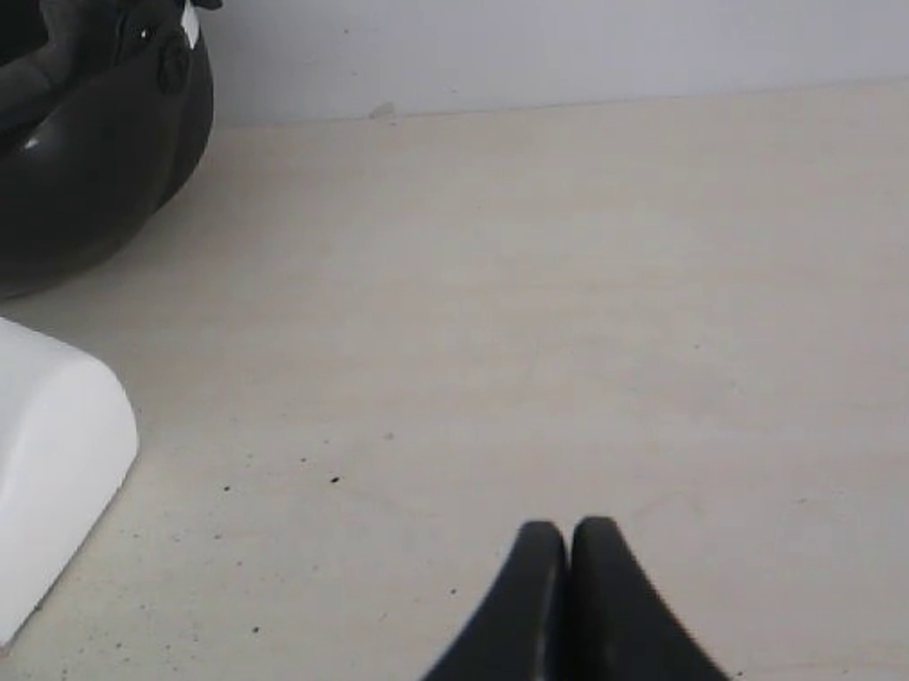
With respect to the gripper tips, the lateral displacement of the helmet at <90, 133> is 23 centimeters to the left.
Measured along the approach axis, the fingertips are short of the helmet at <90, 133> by 34 centimeters.
